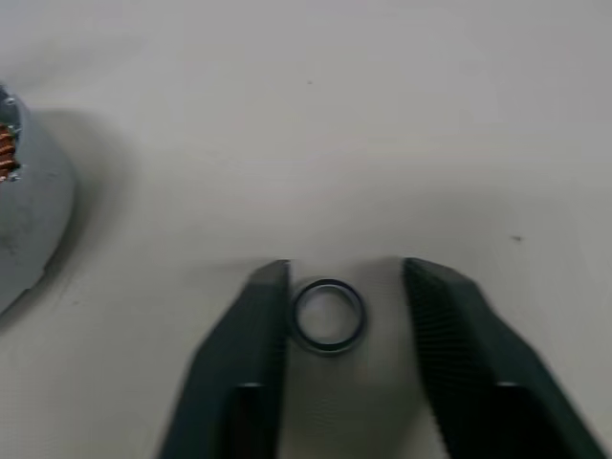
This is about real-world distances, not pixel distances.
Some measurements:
What distance is there between the point at (140, 298) and the point at (281, 224)?
4.4 cm
Compared with the point at (65, 193), is the point at (479, 325) closer to the camera? Reply YES or NO.
YES
Tell me the distance from the viewpoint to the point at (281, 224).
11.3 cm
Which is at a greater distance from the camera, the point at (151, 165) or the point at (140, 298)?
the point at (151, 165)
